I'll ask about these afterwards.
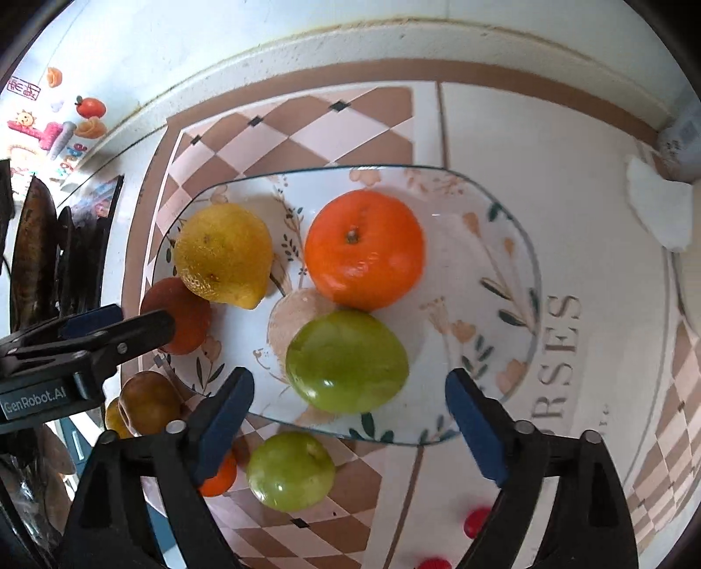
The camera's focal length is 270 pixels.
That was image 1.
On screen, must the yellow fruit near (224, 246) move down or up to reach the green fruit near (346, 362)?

Down.

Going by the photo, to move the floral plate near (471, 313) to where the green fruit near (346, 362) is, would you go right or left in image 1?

Left.

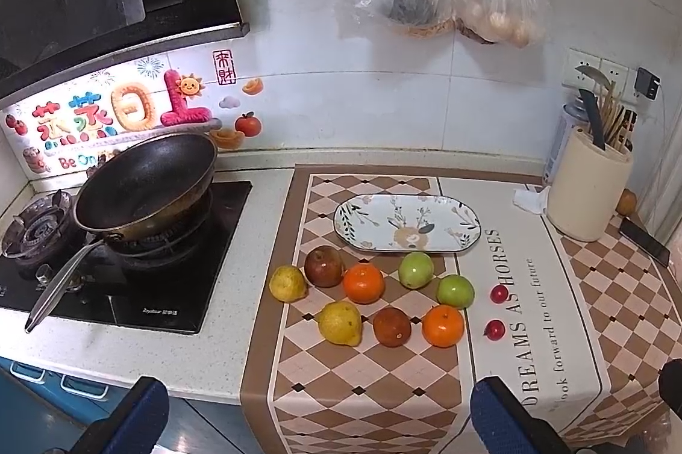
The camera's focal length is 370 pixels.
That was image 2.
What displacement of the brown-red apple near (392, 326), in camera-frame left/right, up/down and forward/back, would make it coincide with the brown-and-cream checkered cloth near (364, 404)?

4.0 centimetres left, 10.4 centimetres down and 2.5 centimetres back.

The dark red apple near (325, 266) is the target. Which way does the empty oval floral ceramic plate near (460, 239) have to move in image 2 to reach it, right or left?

Left.

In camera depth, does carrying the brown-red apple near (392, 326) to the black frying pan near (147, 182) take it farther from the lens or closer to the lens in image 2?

Farther.

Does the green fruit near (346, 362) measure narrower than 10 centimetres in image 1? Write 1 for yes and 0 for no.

1

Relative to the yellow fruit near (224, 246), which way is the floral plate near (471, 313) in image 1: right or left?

Right.

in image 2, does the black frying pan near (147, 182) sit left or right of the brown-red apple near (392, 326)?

Left.

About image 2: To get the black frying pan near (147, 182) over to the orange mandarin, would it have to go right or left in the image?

Right.

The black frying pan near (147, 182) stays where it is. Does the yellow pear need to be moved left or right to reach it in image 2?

Left.

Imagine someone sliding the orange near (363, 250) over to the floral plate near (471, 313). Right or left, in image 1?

Right.

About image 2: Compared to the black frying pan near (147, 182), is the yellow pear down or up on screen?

Down.

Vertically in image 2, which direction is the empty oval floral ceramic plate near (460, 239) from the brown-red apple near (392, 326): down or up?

Up.

